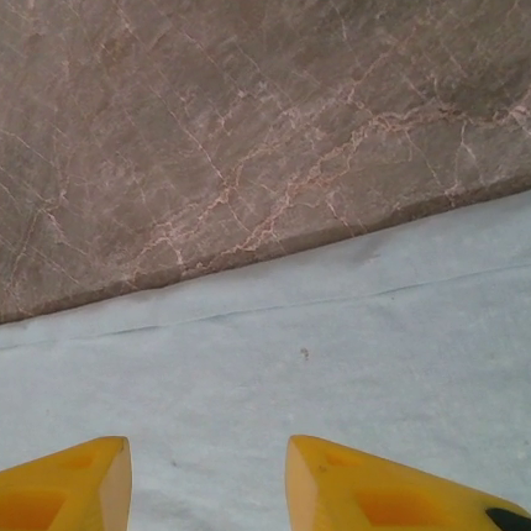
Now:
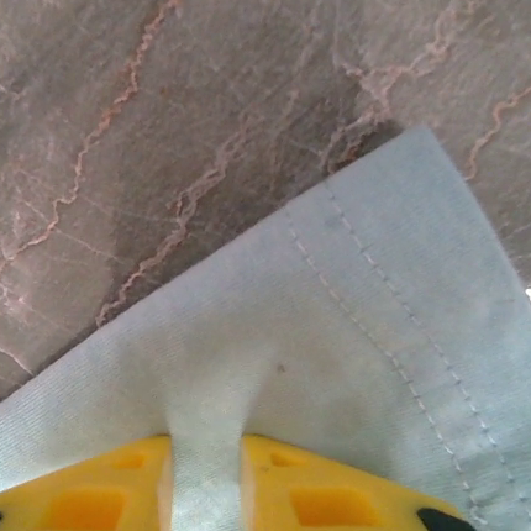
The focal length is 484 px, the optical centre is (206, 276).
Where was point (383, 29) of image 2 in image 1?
out of view
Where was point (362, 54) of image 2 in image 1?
out of view
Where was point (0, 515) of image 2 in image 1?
on the gripper
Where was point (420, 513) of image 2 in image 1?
on the gripper
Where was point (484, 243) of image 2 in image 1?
out of view
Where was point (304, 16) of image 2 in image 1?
out of view
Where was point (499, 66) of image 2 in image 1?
out of view
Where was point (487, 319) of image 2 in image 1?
out of view
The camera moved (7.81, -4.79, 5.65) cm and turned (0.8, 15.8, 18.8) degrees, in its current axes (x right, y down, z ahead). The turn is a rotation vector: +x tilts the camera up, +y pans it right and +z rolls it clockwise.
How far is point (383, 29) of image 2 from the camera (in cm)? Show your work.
In image 1: out of view, so can't triangulate
Estimated depth ≈ 6.5 cm
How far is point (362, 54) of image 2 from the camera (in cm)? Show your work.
In image 1: out of view, so can't triangulate
Estimated depth ≈ 6.7 cm
